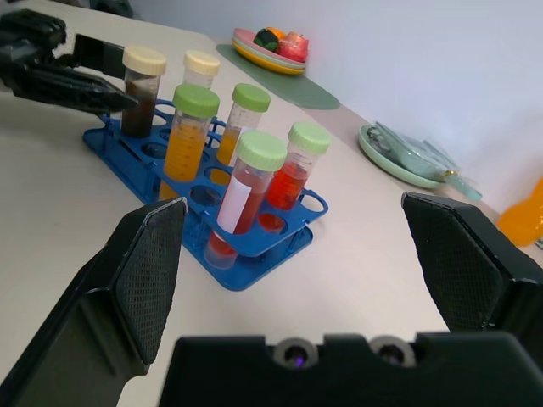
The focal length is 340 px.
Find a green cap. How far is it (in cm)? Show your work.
Pixel: (195, 101)
Edge pixels: (174, 94), (218, 107)
Span in the image = √((218 - 174)² + (107 - 94)²) = 46 px
Actual span ≈ 3.3 cm
Distance = focal length × actual span / span in the image = 340 × 3.3 / 46 = 24.4 cm
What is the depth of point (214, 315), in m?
0.25
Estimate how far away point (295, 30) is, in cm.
86.9
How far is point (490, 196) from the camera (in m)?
0.62
